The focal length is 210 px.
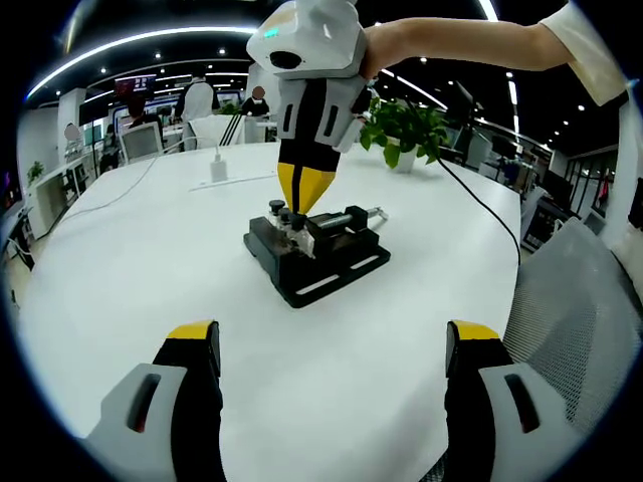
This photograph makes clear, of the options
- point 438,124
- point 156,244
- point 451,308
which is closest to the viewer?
point 451,308

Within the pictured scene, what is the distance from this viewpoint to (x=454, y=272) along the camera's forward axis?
26.2cm

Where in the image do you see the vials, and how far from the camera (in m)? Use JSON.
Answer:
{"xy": [285, 215], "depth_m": 0.213}

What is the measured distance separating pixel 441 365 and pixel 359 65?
0.842ft

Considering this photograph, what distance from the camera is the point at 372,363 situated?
14.7 centimetres

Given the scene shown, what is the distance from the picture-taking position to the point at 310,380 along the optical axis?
0.13 meters

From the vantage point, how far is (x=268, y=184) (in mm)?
470

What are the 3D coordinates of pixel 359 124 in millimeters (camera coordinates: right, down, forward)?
(24, -88, 153)

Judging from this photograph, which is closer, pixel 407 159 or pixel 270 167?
pixel 270 167

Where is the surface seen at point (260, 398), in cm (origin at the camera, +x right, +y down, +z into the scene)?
(-4.8, 11.4, 11.0)

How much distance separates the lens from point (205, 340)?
7.1 cm

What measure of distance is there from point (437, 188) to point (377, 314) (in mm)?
624

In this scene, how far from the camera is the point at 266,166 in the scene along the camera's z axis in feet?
2.01

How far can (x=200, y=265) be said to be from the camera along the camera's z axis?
21.5 centimetres

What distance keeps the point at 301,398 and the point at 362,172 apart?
2.138 feet

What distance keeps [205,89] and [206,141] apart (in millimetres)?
1498

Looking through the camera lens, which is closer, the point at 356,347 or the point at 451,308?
the point at 356,347

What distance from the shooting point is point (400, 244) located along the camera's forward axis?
30.9cm
